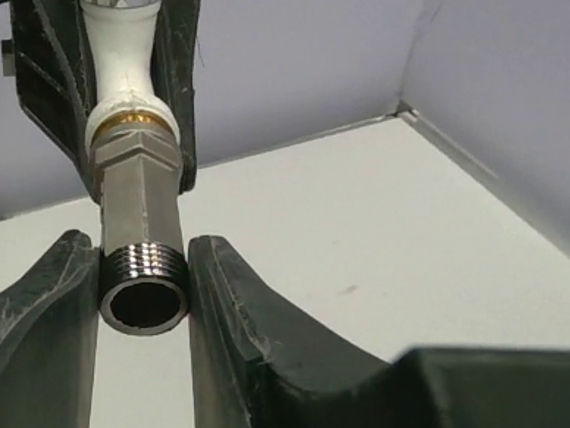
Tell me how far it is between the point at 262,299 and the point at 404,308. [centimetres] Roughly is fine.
66 centimetres
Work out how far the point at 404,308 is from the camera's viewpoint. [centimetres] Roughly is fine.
75 centimetres
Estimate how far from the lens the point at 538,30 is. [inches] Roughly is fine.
32 inches
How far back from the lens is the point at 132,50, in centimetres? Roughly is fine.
19 centimetres
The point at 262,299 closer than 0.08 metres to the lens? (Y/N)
N
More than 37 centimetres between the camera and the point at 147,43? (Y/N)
N
